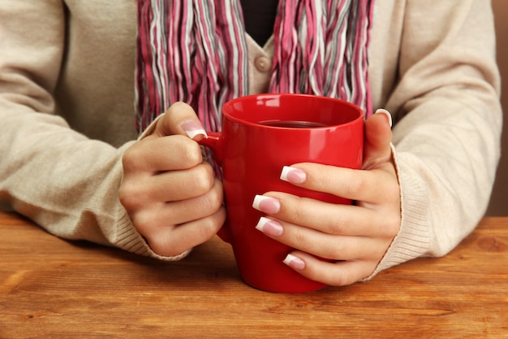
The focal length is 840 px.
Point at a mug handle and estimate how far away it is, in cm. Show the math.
Position in the image: (218, 157)
Opposite edges: (211, 132), (228, 242)
Size in pixels = √((228 - 211)² + (242 - 132)²) = 111 px
Real size ≈ 6.8 cm
Depth = focal length × real size / size in pixels = 840 × 6.8 / 111 = 51.5 cm
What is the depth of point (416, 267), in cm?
56.6
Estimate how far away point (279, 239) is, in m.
0.49
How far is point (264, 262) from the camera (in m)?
0.51
